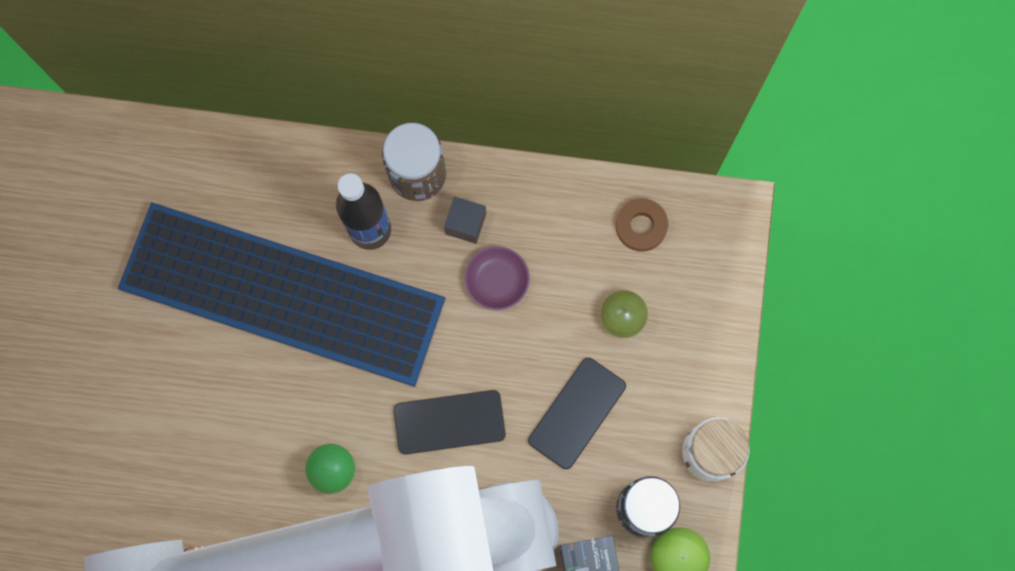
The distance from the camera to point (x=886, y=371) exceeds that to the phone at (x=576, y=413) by 3.2 feet.
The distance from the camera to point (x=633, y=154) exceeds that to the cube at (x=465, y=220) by 2.8 feet.
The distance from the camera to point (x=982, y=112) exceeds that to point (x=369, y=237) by 3.6 feet.
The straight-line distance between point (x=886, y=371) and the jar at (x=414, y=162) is 4.6 feet.
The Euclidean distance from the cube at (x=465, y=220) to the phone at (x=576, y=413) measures 1.0 feet.
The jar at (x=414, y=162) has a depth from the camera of 6.0 feet.
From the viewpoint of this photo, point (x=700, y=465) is 5.8 feet away.
